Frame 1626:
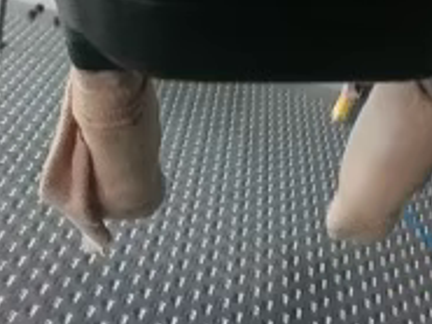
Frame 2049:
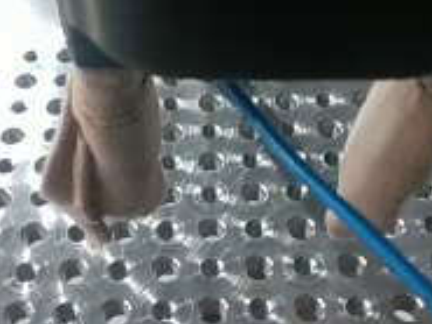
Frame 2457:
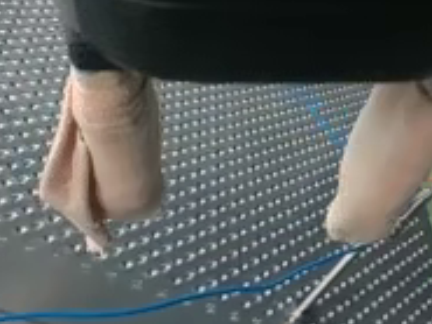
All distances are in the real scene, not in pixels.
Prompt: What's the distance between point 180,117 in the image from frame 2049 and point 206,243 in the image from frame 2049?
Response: Looks like 2.2 in.

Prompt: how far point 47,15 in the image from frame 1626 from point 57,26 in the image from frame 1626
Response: It comes to 1.5 in.

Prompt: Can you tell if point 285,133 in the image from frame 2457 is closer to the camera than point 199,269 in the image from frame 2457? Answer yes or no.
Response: No.

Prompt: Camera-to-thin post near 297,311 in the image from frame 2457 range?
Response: 22.5 in.

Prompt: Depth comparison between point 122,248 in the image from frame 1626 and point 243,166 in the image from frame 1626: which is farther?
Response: Probably point 243,166 in the image from frame 1626.

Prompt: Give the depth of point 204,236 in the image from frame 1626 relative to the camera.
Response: The depth is 20.5 in.

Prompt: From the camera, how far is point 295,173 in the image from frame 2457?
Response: It's 28.6 in away.

